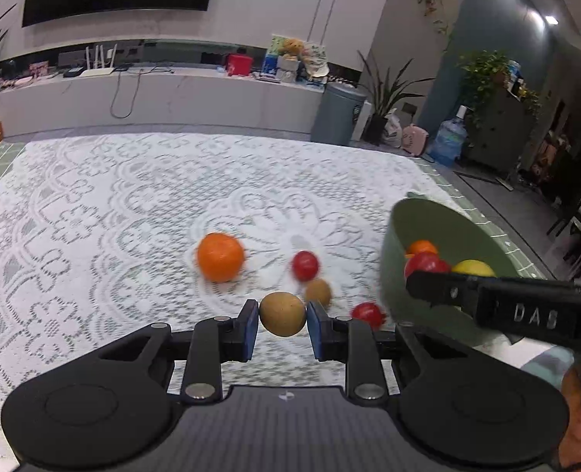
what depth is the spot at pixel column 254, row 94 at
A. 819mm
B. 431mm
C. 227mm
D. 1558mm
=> D
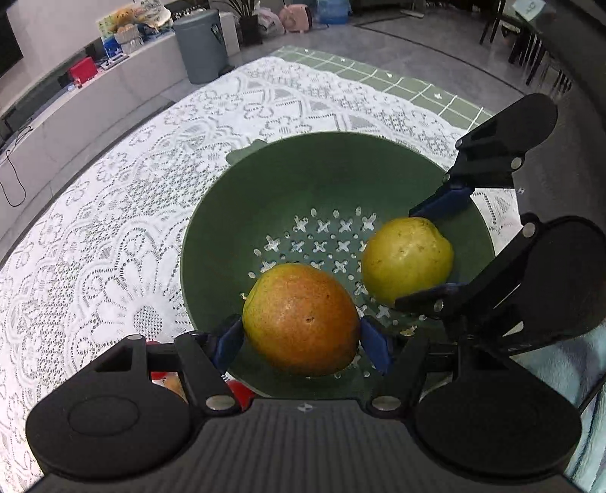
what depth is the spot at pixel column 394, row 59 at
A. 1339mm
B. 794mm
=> A
